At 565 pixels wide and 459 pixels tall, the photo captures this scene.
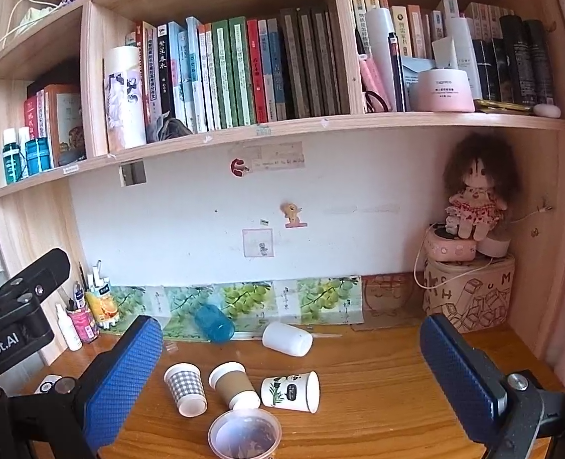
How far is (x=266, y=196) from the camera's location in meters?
0.69

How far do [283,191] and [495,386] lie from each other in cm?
64.2

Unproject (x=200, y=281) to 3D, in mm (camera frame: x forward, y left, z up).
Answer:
(774, 212, -135)

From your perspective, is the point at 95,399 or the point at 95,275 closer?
the point at 95,399

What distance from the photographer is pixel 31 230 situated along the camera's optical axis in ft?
1.94

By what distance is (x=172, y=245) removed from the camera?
0.76 m

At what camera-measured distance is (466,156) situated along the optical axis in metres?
0.56

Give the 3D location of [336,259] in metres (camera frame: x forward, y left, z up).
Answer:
(0.718, -0.127, -0.071)

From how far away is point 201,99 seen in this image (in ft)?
1.62

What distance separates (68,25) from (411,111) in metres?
0.60

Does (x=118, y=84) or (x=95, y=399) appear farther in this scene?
(x=118, y=84)

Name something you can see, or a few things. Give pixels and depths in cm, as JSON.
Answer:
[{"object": "bookshelf", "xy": [287, 123], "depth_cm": 35.9}, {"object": "lettered box", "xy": [468, 298], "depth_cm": 55.7}, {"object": "doll", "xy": [478, 193], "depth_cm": 54.6}]

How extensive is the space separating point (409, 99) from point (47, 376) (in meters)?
0.91

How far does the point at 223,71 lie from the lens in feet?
1.57

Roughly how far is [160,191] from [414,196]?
1.974ft

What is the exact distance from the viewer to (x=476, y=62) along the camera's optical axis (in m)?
0.38

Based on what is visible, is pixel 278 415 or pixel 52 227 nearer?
pixel 278 415

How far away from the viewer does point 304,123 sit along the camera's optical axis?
35.7 centimetres
